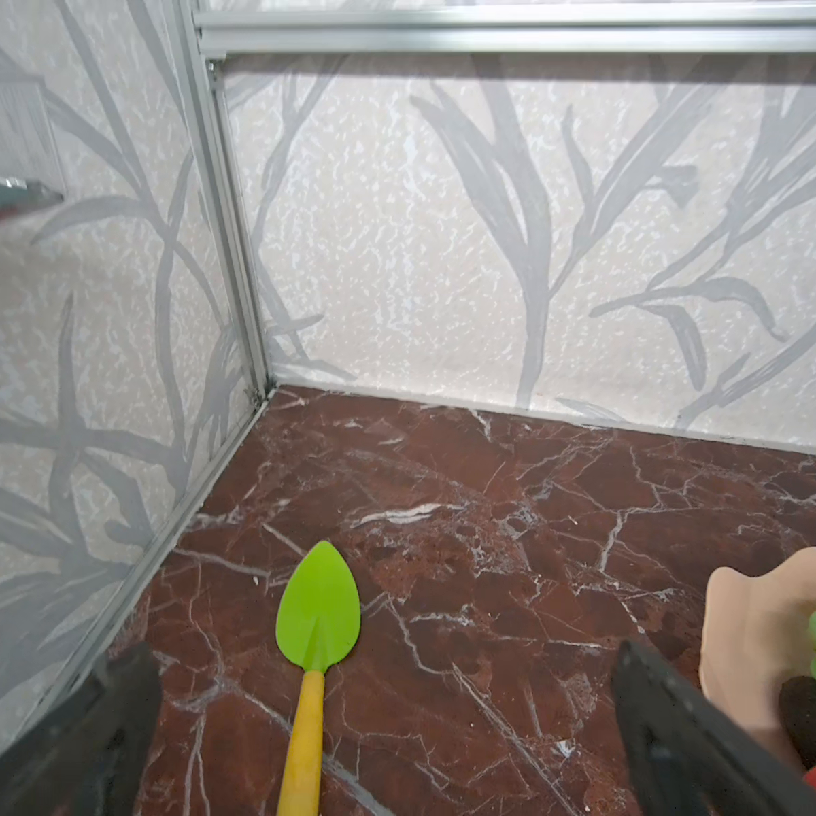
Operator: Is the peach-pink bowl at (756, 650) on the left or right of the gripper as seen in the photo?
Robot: right
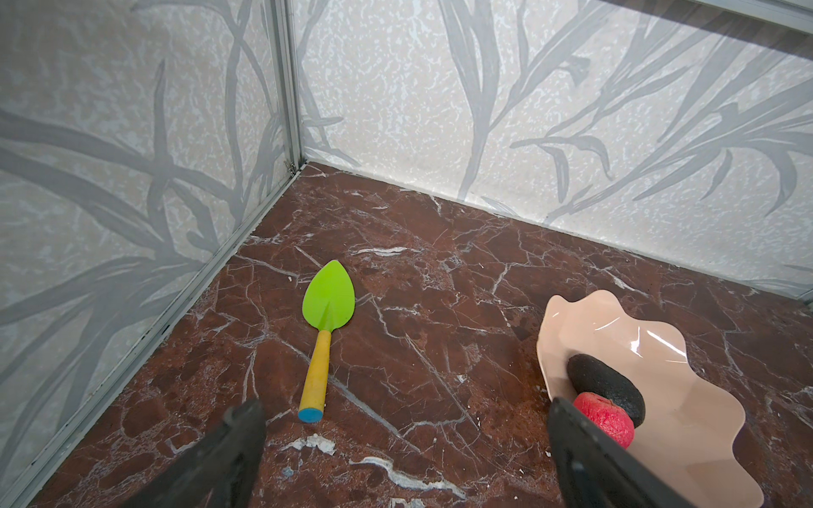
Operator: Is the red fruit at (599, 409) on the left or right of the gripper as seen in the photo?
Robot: right
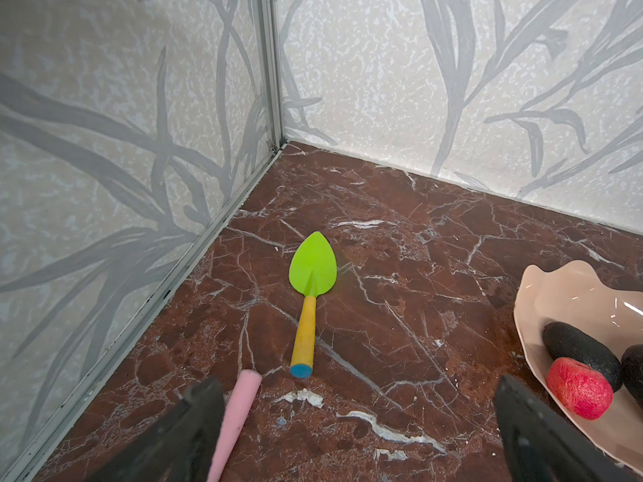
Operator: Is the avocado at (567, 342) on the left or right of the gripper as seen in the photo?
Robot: right
